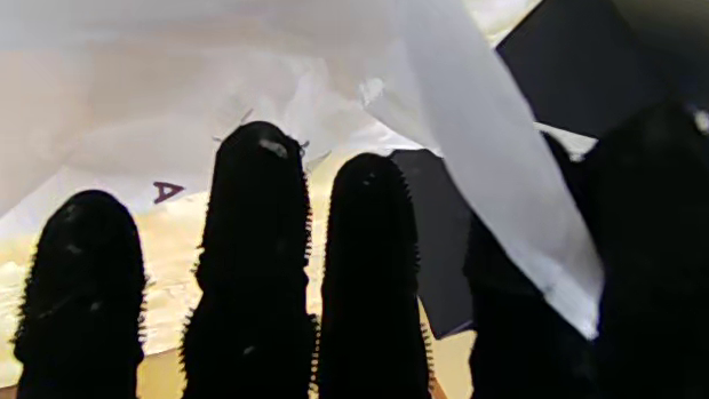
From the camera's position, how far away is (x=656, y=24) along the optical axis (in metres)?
0.179

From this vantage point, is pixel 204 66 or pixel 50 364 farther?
pixel 204 66

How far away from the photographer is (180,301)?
0.359m

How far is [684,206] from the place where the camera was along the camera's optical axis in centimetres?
6.9

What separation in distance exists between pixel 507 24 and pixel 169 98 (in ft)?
0.355

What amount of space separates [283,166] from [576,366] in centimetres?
5.7

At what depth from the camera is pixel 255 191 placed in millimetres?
101

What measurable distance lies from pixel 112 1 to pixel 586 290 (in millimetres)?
117

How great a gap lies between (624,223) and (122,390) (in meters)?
0.080

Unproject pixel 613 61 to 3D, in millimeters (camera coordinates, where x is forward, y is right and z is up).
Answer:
(173, 74, 40)

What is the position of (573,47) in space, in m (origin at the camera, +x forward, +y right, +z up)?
(0.184, 0.066, 0.046)

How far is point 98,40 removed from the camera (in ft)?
0.491

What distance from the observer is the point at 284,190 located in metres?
0.102

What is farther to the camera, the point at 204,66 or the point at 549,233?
the point at 204,66

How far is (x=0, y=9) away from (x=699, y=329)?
142 millimetres

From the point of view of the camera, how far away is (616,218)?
2.88 inches

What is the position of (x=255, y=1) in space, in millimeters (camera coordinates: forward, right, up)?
(144, -23, 46)

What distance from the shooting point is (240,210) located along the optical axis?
0.327ft

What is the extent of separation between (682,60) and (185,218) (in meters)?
0.195

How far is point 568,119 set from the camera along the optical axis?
0.611 feet
